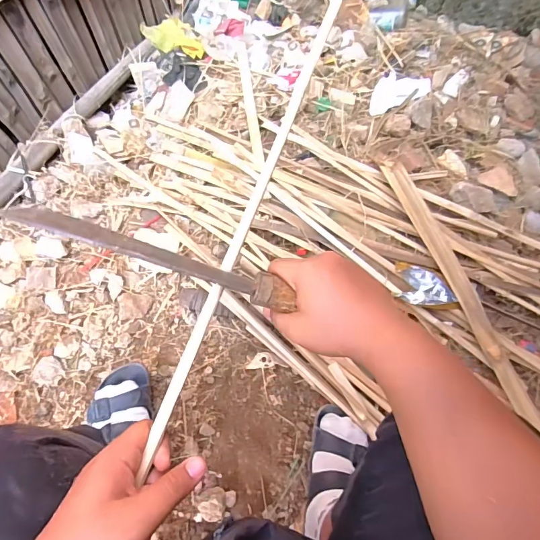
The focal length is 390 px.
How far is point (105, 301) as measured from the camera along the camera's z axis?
824mm

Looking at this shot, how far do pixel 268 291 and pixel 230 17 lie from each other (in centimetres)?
115.4

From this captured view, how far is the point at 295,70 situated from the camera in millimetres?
1055

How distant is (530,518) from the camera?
0.248 meters

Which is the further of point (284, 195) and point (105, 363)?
point (284, 195)

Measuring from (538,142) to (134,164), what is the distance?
101.8 centimetres

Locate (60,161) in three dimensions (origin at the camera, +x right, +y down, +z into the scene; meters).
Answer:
(-0.504, -0.261, 0.941)

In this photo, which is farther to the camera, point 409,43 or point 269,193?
point 409,43

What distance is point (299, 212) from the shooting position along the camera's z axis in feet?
2.809

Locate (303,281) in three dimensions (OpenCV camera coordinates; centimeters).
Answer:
(2.9, 1.0, 34.1)

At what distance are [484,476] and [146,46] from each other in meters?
1.268

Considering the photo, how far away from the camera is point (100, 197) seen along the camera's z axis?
92.2 cm

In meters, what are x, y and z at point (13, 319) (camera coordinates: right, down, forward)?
(-0.508, 0.098, 0.775)

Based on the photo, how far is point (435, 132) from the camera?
3.308ft

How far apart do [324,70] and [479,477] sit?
3.609ft

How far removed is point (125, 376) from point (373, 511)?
0.542 m

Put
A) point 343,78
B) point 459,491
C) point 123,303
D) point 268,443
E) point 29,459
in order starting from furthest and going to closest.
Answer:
point 343,78 > point 123,303 > point 268,443 > point 29,459 > point 459,491

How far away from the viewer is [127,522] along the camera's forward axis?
0.261 meters

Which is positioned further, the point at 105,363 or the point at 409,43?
the point at 409,43

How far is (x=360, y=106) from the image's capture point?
41.40 inches

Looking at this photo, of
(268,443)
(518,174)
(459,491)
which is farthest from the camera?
(518,174)

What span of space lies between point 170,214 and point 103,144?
27.7 centimetres

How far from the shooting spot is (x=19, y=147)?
2.931ft
